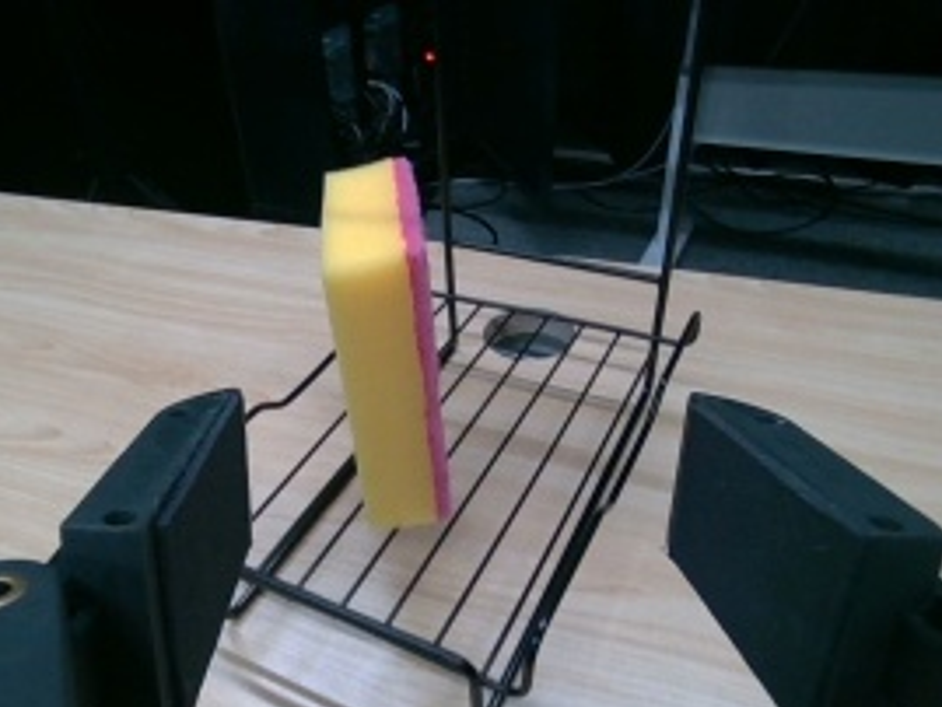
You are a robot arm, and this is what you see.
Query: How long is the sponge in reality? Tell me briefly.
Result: Somewhere around 0.123 m.
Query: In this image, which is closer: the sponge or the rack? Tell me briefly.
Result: Should be the sponge.
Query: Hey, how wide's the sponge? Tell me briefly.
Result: Just about 0.028 m.
